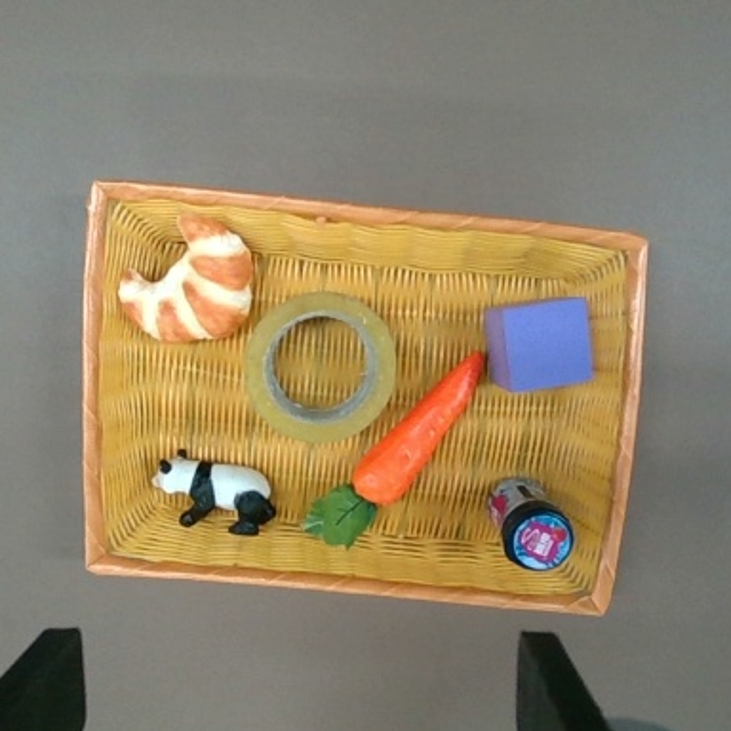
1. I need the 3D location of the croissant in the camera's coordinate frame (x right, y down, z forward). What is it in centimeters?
[-10.6, -6.8, 53.0]
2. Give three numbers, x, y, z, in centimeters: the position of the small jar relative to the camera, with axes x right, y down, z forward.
[13.3, 9.5, 51.5]
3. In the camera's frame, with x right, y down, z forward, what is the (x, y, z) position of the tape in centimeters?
[-2.5, 2.2, 54.9]
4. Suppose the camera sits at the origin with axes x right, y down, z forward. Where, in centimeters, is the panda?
[-8.7, 7.0, 56.6]
